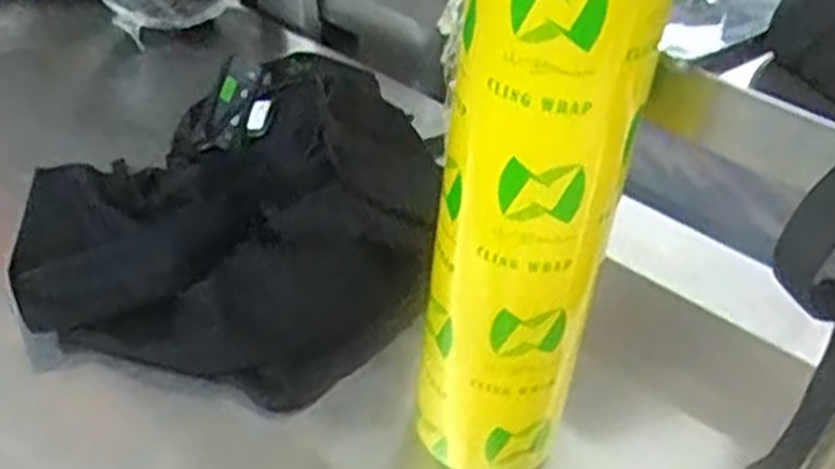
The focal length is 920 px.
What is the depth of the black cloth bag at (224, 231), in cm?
77.3
